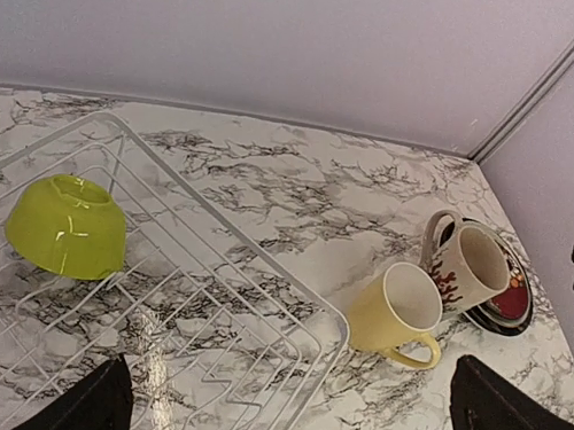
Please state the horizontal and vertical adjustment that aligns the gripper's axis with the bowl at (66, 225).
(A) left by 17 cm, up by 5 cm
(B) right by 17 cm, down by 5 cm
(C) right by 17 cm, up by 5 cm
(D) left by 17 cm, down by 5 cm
D
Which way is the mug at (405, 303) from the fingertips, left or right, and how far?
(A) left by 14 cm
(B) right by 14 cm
B
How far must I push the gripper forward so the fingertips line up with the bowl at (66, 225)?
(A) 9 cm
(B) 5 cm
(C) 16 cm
C
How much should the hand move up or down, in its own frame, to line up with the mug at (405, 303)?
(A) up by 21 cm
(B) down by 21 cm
B
